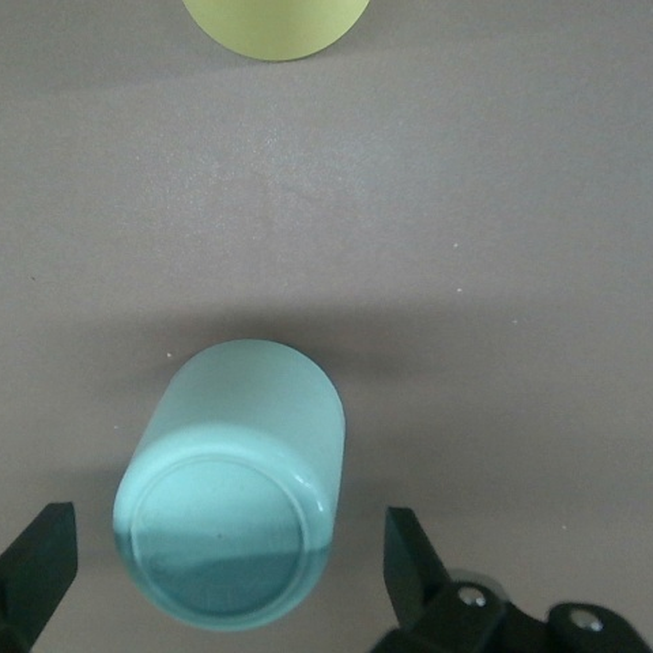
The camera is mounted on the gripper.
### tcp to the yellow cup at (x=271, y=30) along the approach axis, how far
Around 27 mm

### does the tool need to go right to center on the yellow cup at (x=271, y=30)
Yes

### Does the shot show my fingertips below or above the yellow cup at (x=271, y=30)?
Below

